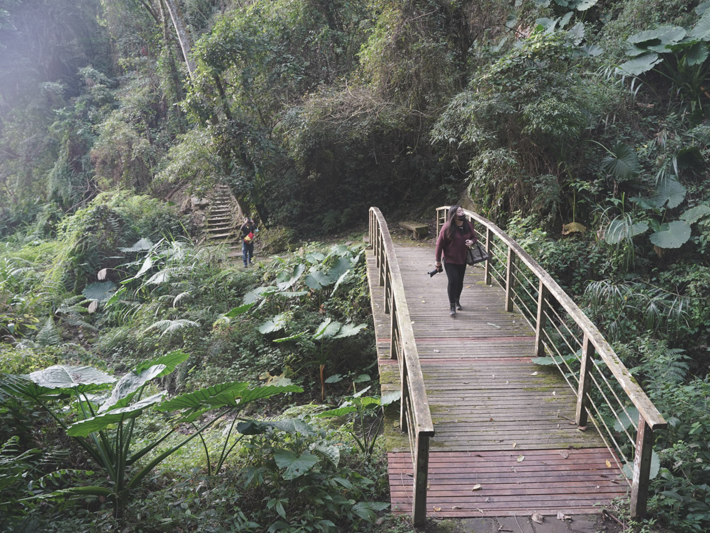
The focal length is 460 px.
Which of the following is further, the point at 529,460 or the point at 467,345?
the point at 467,345

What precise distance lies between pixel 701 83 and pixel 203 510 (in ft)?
31.6

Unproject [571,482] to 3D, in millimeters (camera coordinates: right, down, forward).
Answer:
(1550, 1546, 3343)

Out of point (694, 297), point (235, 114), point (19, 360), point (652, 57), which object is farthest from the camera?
point (235, 114)

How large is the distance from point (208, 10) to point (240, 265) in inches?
465

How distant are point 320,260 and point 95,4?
20485mm

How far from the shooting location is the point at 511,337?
5.48 meters

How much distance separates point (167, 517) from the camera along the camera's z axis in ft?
10.8

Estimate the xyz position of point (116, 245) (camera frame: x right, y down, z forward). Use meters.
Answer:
(-6.88, -0.61, 13.31)

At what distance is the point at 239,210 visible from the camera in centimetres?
1574

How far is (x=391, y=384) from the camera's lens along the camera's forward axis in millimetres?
4645

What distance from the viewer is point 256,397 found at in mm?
3706

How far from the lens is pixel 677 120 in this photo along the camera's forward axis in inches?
317

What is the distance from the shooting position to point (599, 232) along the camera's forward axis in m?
7.52

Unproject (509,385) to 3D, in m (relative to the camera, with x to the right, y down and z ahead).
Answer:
(1.51, 1.16, 4.54)

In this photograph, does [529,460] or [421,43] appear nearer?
[529,460]

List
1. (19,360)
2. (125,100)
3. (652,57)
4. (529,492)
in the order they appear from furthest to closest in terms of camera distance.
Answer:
(125,100)
(652,57)
(19,360)
(529,492)

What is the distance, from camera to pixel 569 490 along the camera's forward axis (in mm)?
3268

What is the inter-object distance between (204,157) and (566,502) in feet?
41.2

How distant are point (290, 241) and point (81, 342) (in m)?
5.88

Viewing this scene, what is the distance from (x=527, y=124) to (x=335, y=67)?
25.0ft

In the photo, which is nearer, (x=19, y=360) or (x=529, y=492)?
(x=529, y=492)

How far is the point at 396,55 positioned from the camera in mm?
10253
